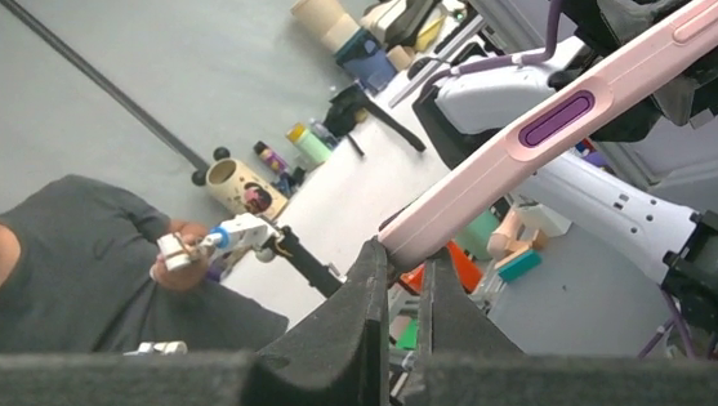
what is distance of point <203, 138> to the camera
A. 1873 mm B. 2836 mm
B

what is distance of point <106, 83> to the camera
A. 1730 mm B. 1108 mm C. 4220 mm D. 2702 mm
D

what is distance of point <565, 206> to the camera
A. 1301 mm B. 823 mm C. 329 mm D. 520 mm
D

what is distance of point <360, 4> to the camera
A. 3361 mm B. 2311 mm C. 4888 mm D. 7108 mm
A

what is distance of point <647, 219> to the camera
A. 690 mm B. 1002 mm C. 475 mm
C

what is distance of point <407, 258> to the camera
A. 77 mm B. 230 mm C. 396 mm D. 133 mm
D

